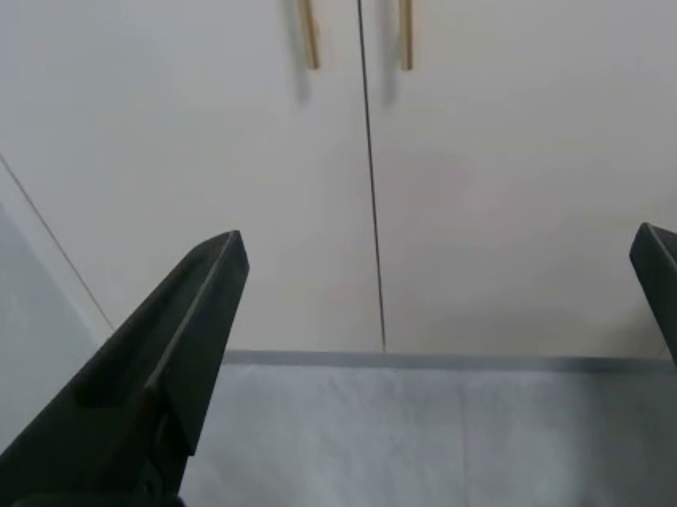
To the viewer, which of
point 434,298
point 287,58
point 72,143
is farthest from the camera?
point 434,298

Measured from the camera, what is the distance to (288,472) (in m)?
0.720

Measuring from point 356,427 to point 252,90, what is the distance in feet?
1.619

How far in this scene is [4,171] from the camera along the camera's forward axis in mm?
578

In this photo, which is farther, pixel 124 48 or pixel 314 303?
pixel 314 303

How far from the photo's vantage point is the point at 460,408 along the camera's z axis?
0.758 metres

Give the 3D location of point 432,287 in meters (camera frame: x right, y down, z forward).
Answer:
(0.115, 0.041, 0.633)

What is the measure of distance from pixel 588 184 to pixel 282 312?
398mm

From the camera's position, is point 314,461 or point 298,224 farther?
point 314,461

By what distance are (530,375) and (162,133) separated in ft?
2.010

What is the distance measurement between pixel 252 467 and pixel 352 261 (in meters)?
0.336

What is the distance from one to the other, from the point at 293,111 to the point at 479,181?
193mm

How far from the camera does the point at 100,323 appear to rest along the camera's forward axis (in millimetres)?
732

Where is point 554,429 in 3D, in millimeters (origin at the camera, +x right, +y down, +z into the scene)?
(310, 253, 717)

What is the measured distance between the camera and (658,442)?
0.686 meters

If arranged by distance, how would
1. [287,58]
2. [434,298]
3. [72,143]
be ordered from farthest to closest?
1. [434,298]
2. [72,143]
3. [287,58]

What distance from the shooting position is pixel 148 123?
1.700 feet

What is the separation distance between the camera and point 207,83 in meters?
0.484

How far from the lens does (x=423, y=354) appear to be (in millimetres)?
730

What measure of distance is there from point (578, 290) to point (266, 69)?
0.433m

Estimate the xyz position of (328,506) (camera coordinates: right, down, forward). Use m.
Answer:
(-0.012, 0.331, 0.683)

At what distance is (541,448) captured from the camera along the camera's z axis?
70.0cm
